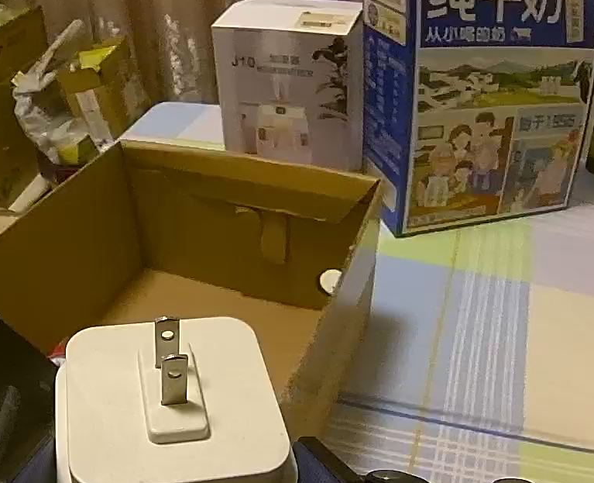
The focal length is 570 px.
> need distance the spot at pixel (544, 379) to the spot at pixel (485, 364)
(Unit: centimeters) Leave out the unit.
5.0
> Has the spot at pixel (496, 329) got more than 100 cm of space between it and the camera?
No.
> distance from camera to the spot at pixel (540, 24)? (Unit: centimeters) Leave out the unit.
46.6
